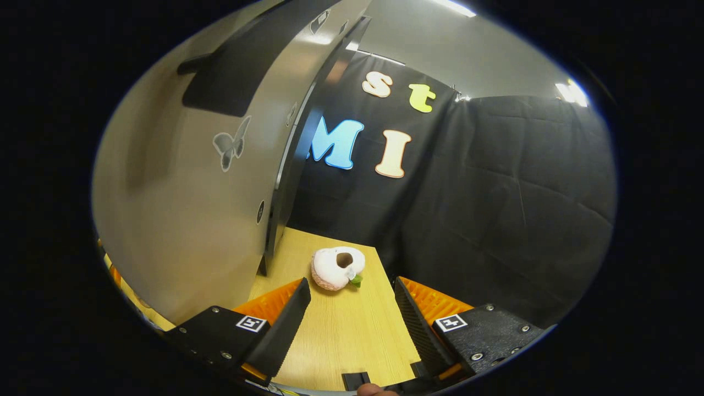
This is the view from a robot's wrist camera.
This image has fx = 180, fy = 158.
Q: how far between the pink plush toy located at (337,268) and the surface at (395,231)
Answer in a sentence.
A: Measured point to point, the pink plush toy located at (337,268) and the surface at (395,231) are 61.9 centimeters apart.
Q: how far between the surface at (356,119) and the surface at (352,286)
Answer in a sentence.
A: Measured point to point, the surface at (356,119) and the surface at (352,286) are 87.6 centimeters apart.
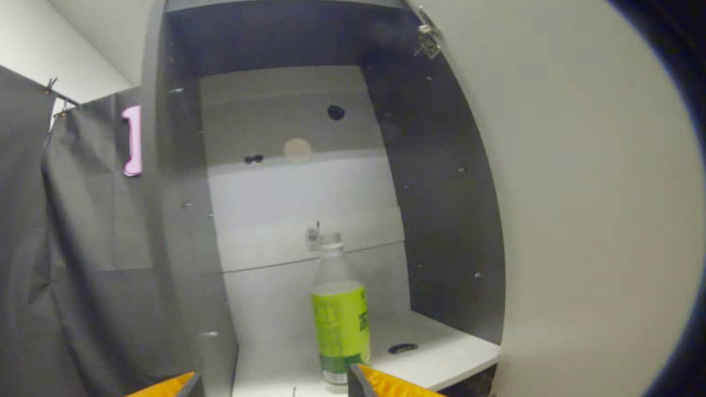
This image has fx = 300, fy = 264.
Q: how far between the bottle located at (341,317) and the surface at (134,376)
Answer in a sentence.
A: Measured point to point, the bottle located at (341,317) and the surface at (134,376) are 90.5 centimeters apart.
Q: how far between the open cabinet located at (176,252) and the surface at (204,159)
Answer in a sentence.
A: Measured point to point, the open cabinet located at (176,252) and the surface at (204,159) are 31.0 centimeters apart.
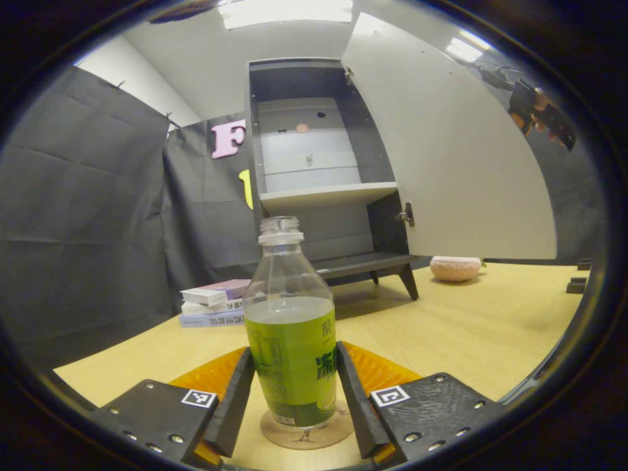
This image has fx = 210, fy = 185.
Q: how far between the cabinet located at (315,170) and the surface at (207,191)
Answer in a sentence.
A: Measured point to point, the cabinet located at (315,170) and the surface at (207,191) are 67.7 centimeters apart.
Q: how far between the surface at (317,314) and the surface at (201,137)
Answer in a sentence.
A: Measured point to point, the surface at (317,314) and the surface at (201,137) are 152.6 centimeters apart.
